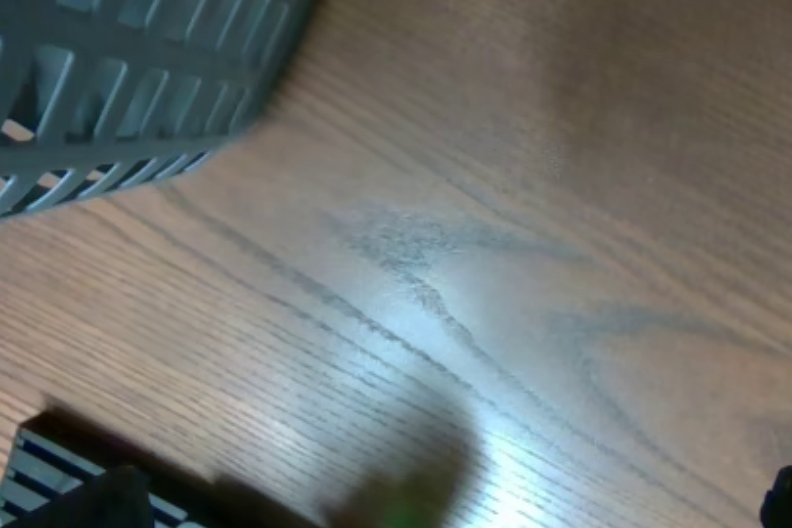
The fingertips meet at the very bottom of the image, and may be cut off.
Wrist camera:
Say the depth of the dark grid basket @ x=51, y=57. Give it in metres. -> 0.15 metres
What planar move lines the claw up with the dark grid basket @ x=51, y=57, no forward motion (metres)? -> 0.10 metres left, 0.05 metres up
